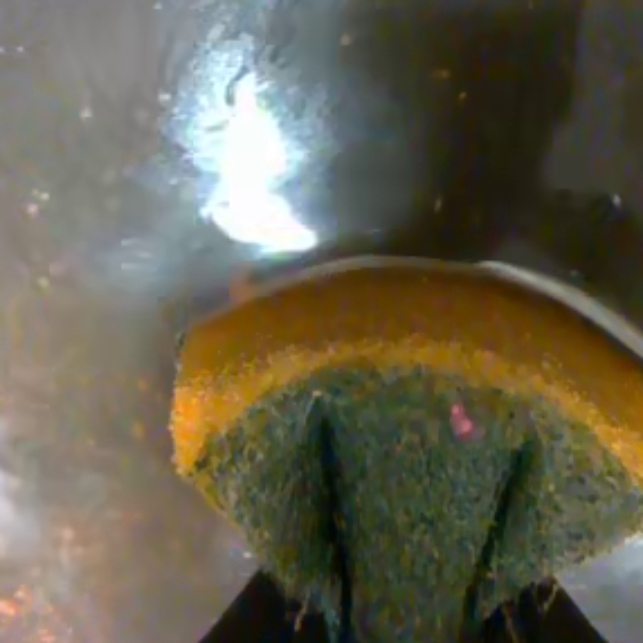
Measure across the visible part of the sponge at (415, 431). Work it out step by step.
Real size ~ 4.3 cm
Edges: (252, 549), (577, 315)
Size in the image = sqrt((577 - 252)**2 + (549 - 315)**2) = 400 px
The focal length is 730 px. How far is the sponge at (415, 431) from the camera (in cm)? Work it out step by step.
Depth = focal length * real size / size in the image = 730 * 4.3 / 400 = 7.8 cm
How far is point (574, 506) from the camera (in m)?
0.075
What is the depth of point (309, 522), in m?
0.075
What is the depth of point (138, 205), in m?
0.084
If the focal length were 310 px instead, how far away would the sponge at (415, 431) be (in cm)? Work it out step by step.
Depth = focal length * real size / size in the image = 310 * 4.3 / 400 = 3.3 cm
